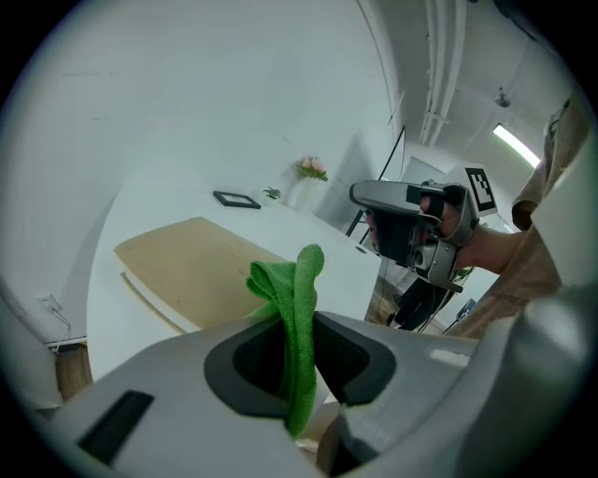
The cloth near <297, 280> and the book near <202, 266>: distance? Reply in plain English. Answer: That's roughly 11.8 cm.
What is the depth value of the cloth near <297, 280>? Reply in plain English. Answer: It's roughly 10.2 cm from the lens.
how much further back is the spot at pixel <372, 123> compared to the spot at pixel <329, 308>
Reply in plain English. Answer: It's 78.5 cm farther away.
How far away does the book near <202, 266> sit from the point where this was shot? Reply in plain English. Answer: The depth is 14.3 cm.
Estimate depth: the spot at pixel <367, 336>. Reply in plain English. Answer: Somewhere near 6.1 cm.
Between the spot at pixel <229, 154> and the spot at pixel <192, 242>, what's the distance? Reply in plain English. Answer: 42.9 cm or so.
Compare the spot at pixel <229, 154> with the spot at pixel <311, 333>: which one is closer to the camera? Reply in plain English. Answer: That's the spot at pixel <311, 333>.
